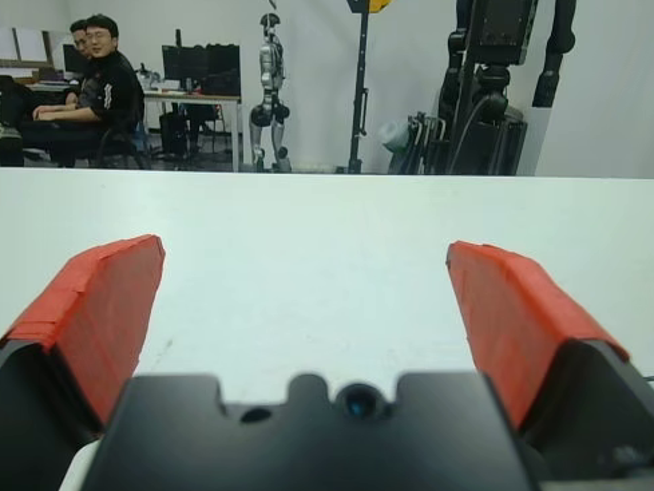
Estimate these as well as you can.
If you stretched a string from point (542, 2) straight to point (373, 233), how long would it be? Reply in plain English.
They're about 2258 mm apart.
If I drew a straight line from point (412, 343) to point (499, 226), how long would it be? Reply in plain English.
Around 318 mm.
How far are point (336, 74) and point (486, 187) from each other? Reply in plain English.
roughly 2866 mm
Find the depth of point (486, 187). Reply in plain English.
734 mm.
